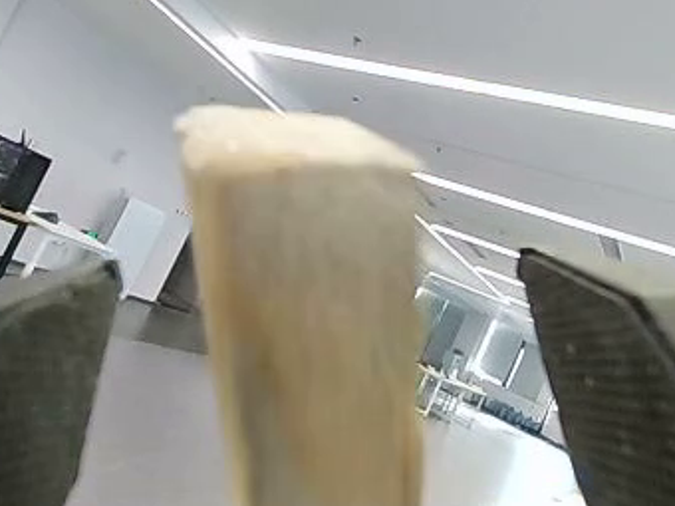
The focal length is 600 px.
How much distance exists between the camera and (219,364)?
0.268 feet

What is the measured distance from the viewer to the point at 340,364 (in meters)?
0.08

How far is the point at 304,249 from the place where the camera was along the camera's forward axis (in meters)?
0.08

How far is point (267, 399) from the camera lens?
0.08 metres

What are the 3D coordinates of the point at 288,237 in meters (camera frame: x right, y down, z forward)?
(-0.006, -0.002, 0.078)

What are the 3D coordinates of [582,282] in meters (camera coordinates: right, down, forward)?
(0.031, 0.004, 0.080)

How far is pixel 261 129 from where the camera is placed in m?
0.08

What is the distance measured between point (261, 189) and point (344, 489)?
45 millimetres

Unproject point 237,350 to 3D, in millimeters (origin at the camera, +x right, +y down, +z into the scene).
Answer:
(-13, 13, 79)

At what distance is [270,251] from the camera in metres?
0.08

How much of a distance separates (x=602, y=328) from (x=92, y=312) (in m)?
0.07

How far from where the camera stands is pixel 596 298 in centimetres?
7.8

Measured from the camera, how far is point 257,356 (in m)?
0.08

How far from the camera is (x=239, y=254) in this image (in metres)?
0.08
